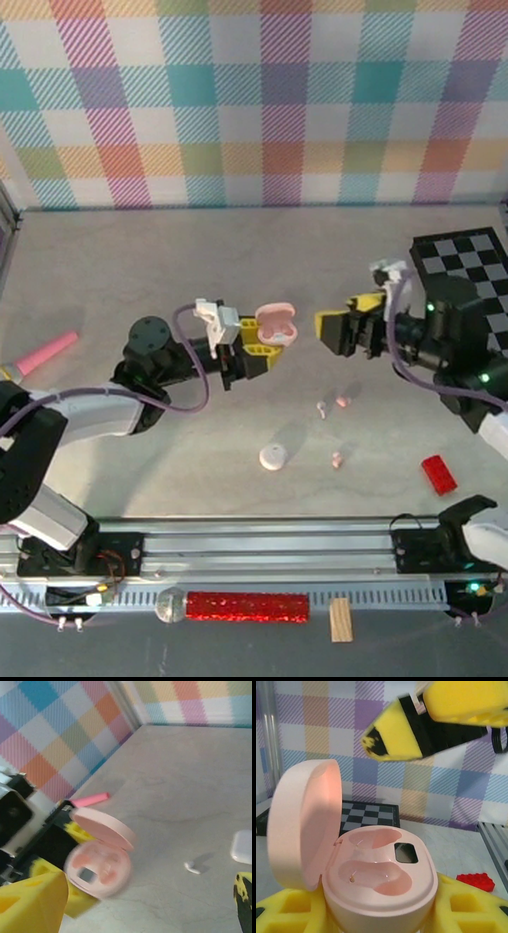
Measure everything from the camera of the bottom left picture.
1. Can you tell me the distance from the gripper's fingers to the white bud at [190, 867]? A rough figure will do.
roughly 12 inches
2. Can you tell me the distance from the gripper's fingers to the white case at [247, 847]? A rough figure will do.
roughly 12 inches
